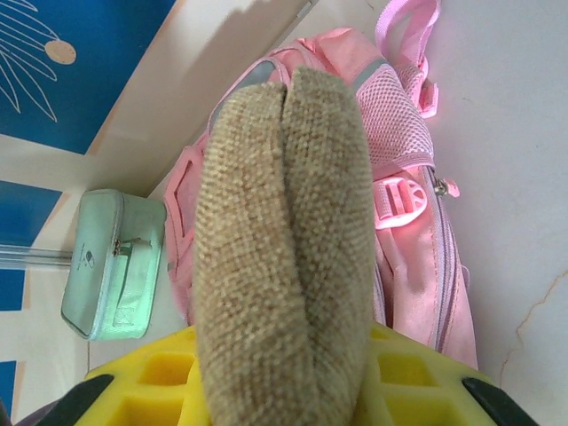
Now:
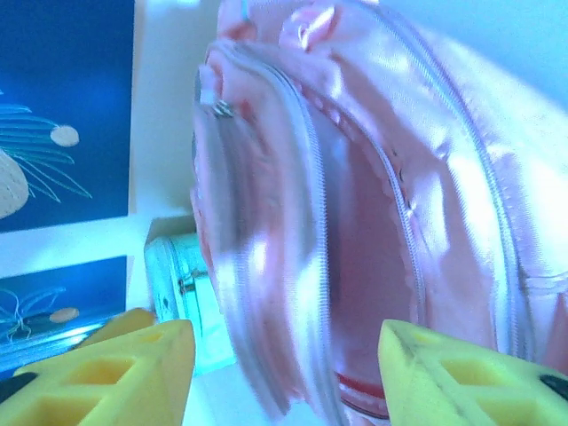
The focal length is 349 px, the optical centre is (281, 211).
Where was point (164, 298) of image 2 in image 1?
[89, 251]
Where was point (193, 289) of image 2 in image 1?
[127, 254]
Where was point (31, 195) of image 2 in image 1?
out of view
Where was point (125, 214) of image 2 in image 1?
[82, 152]
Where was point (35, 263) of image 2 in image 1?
out of view
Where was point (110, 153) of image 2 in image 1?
[99, 88]
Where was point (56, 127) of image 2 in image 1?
[56, 38]
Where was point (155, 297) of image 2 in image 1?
[78, 246]
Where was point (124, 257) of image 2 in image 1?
[60, 193]
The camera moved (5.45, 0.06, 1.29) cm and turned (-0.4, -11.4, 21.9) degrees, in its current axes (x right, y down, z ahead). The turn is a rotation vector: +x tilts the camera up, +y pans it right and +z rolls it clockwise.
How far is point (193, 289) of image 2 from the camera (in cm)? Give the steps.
Same point in image 1: (127, 254)
Lens distortion: small
Corrected for the turn = (127, 254) rotated by (0.4, 11.4, -21.9) degrees = (227, 288)
Parallax in x = 227 - 193 = 34 px
Pixels from centre = 227 - 281 = -54 px
Depth = (focal length × move right - pixels from centre × move ahead) / parallax = (349 × 5.45 - (-54) × 1.29) / 34 = (1902.05 - (-69.66)) / 34 = 1971.71 / 34 = 58.0 cm
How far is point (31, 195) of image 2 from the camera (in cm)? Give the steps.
Same point in image 1: out of view, so can't triangulate
Depth by eye ≈ 54.2 cm
